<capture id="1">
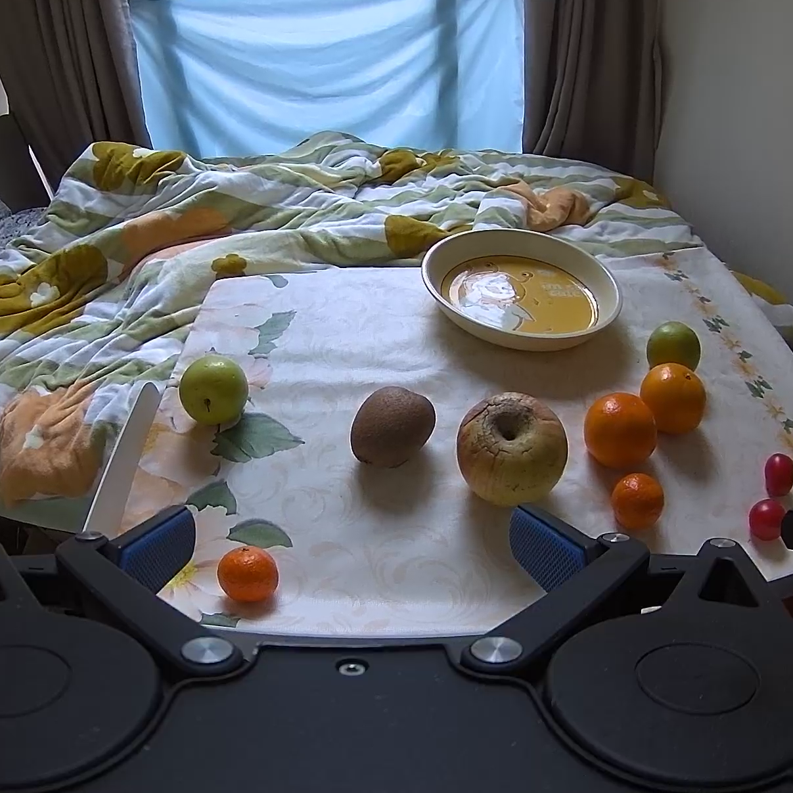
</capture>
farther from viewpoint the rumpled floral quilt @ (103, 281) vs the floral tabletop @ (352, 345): the rumpled floral quilt
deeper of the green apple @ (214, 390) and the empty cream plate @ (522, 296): the empty cream plate
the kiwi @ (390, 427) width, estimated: 5.0 centimeters
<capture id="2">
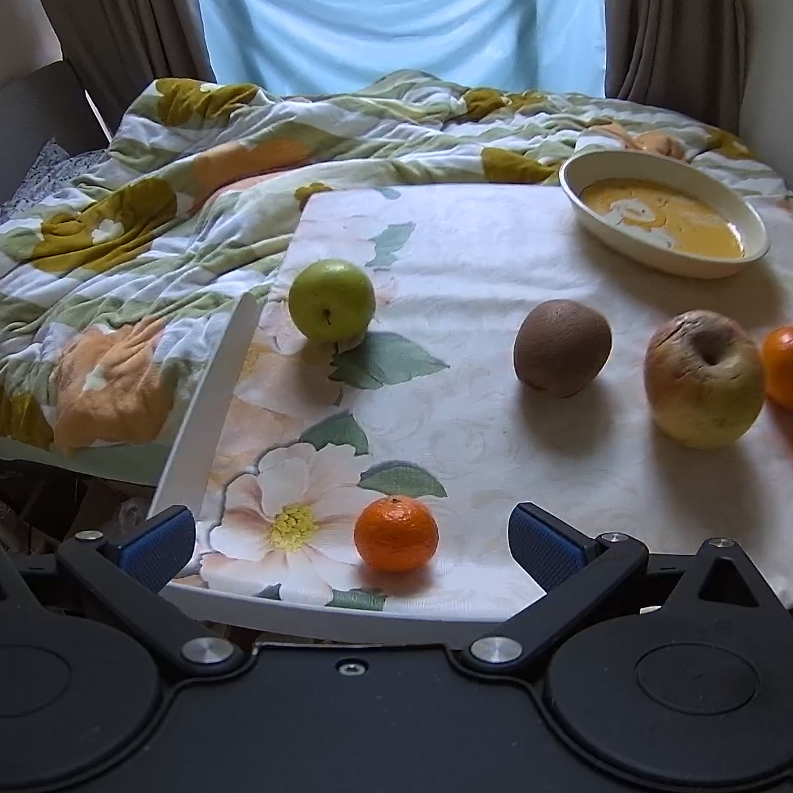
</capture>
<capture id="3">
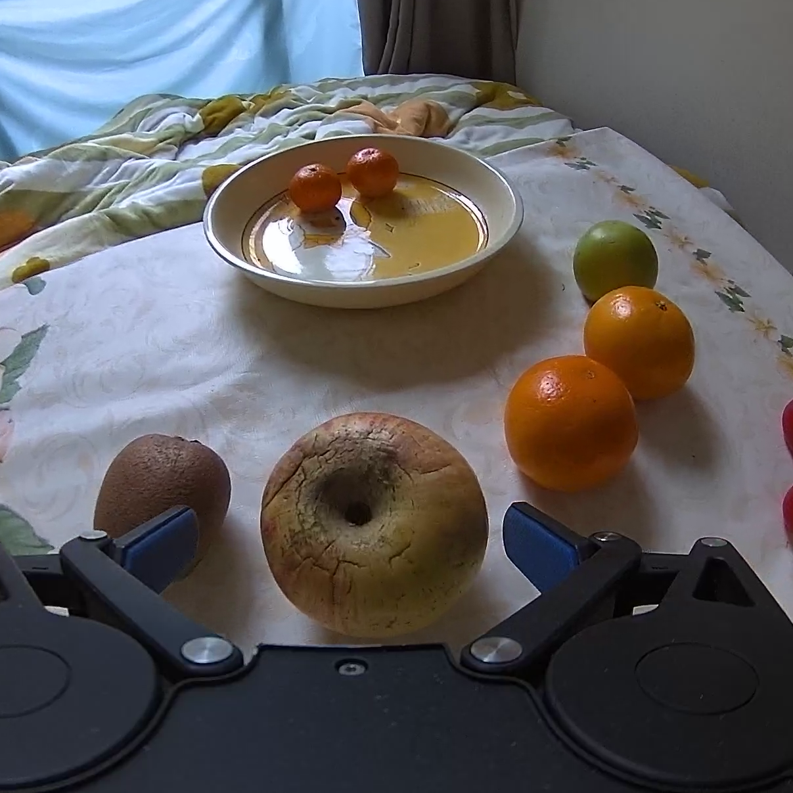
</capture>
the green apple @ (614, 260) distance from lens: 23.4 centimeters
